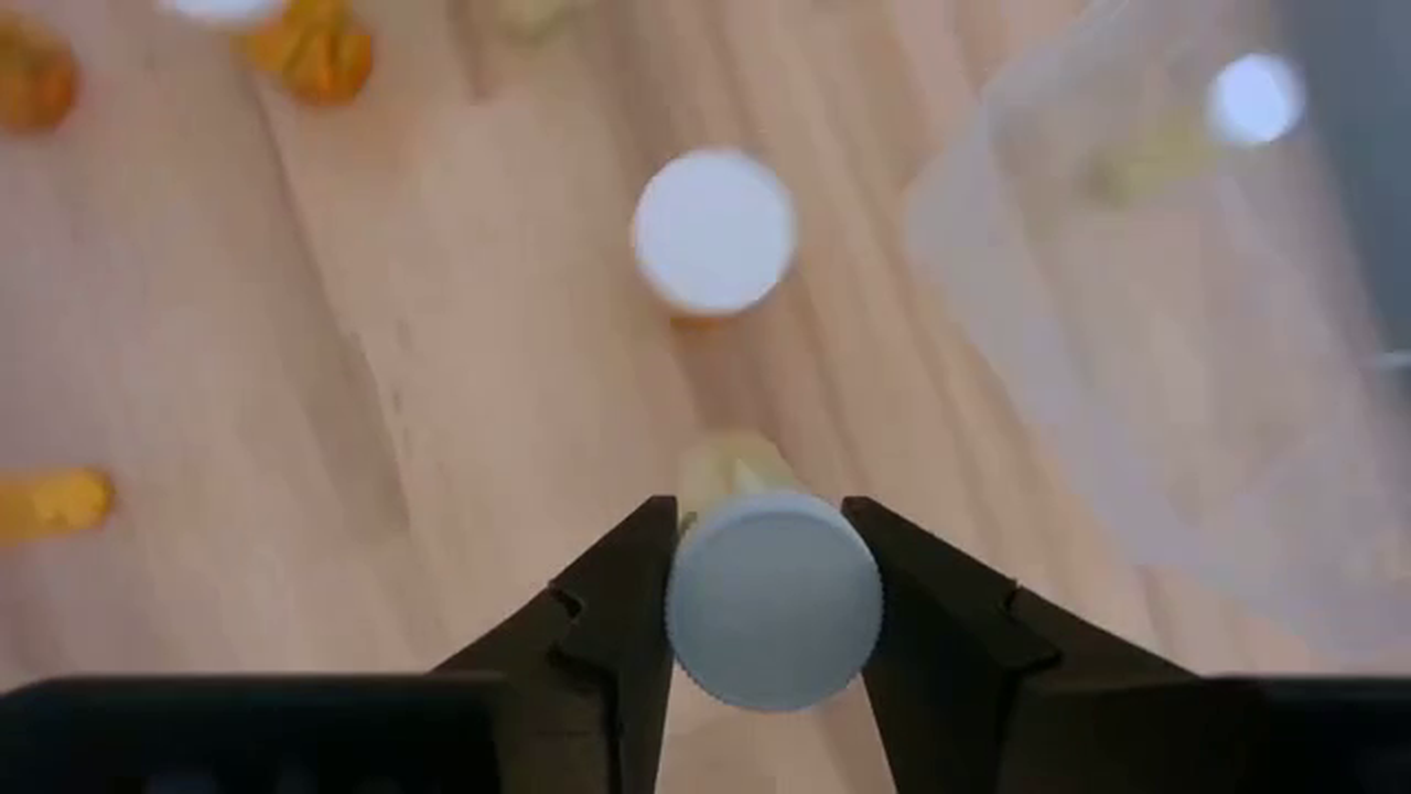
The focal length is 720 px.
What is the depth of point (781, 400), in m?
0.27
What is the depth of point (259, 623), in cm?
25.2
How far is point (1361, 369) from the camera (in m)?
0.29
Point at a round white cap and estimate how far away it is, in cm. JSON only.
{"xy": [777, 581], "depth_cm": 8.4}
